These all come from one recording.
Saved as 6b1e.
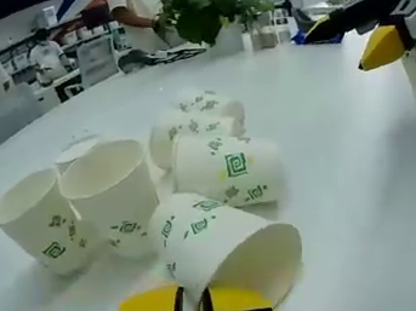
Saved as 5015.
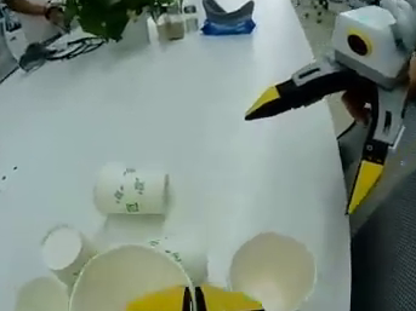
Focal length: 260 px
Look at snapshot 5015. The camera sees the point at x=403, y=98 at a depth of 19.5 cm.
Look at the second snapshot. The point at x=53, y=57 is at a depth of 85.3 cm.
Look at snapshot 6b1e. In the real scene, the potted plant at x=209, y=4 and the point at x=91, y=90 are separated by 63.7 cm, point to point.
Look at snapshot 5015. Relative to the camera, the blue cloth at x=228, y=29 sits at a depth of 75.7 cm.
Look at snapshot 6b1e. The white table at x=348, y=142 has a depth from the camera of 26.5 cm.
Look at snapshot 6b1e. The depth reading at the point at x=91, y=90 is 102.0 cm.
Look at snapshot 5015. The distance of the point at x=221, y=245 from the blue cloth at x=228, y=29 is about 69.3 cm.
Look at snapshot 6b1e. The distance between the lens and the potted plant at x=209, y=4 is 68.8 cm.
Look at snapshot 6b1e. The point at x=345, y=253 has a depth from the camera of 15.8 cm.
